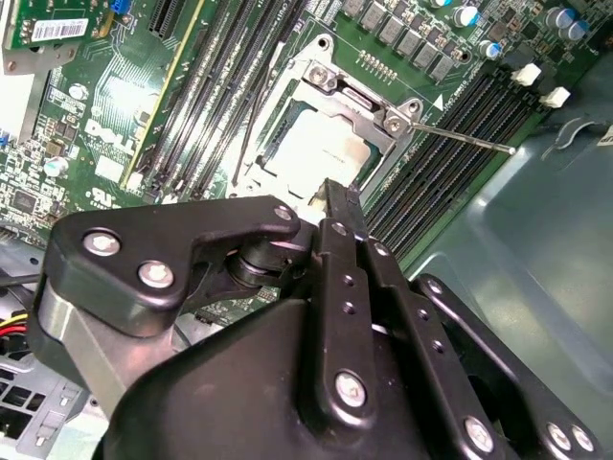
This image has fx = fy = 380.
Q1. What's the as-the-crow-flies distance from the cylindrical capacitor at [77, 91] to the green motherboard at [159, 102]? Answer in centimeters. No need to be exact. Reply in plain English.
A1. Looks like 6cm.

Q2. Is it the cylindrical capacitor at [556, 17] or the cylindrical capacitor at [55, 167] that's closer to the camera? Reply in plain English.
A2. The cylindrical capacitor at [556, 17] is closer.

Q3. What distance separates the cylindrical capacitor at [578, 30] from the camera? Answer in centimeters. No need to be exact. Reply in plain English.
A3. Estimated at 17cm.

